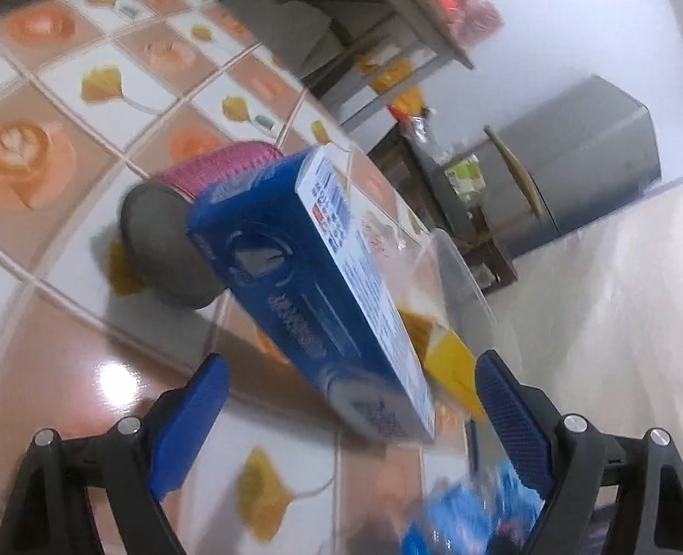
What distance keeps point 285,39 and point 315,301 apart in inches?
51.98

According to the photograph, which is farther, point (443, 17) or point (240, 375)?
point (443, 17)

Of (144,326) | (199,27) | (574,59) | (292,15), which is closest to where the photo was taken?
(144,326)

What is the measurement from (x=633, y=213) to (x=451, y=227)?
1.384 m

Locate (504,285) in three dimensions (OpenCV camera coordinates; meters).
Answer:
(0.773, 0.041, 1.472)

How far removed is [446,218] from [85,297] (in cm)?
100.1

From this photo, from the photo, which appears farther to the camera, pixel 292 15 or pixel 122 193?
pixel 292 15

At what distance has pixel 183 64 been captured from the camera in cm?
23.8

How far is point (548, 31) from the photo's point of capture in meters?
1.365

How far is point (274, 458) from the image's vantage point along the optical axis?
161 mm

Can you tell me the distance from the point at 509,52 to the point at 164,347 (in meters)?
2.283

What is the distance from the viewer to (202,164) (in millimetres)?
138

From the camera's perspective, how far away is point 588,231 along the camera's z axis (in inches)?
60.23

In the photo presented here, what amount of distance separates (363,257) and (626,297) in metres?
1.733

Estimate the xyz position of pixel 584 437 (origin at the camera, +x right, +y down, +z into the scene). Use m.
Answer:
(0.059, 0.040, 0.060)

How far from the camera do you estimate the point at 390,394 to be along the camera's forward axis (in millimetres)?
164

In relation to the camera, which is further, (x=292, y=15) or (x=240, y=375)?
(x=292, y=15)

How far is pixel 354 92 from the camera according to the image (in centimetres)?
143.6

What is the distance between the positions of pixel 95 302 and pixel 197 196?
0.073 metres

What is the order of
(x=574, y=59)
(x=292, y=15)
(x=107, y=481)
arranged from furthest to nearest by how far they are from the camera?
(x=574, y=59)
(x=292, y=15)
(x=107, y=481)

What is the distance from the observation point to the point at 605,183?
146.3 centimetres

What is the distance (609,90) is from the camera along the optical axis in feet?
4.366

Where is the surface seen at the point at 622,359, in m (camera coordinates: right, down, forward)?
(1.229, 0.378, 1.067)
